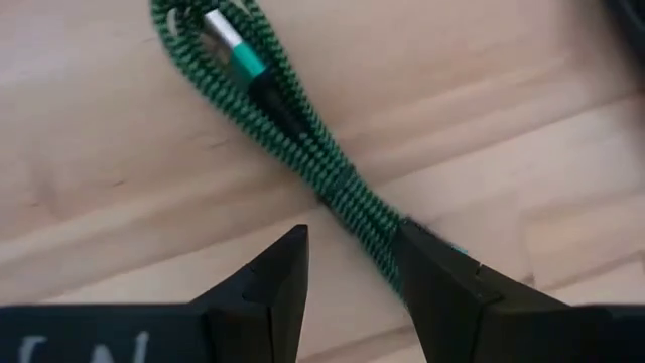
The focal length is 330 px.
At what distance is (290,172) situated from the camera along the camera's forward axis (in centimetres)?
12.2

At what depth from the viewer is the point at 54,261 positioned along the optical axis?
0.381 feet

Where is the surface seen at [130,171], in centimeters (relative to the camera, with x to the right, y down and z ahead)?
(-6.9, -0.5, 11.5)

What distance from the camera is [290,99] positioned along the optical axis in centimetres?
11.1

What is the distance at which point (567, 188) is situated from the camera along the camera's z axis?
13.6 centimetres

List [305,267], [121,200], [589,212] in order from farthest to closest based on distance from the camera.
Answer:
[589,212] → [121,200] → [305,267]

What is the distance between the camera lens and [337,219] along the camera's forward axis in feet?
0.413

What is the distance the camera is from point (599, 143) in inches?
5.31

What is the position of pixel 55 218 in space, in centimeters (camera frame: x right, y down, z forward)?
(-9.5, 1.2, 11.4)

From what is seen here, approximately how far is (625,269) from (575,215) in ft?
0.123

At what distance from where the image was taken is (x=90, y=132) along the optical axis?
11.2 centimetres

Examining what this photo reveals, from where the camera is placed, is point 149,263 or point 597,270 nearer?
point 149,263

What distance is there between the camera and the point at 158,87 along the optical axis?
11.2 centimetres

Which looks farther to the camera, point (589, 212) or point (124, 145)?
point (589, 212)

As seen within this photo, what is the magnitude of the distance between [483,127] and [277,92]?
0.081m

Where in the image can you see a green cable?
[301, 131]

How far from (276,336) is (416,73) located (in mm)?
102

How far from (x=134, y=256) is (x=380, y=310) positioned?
0.097 metres
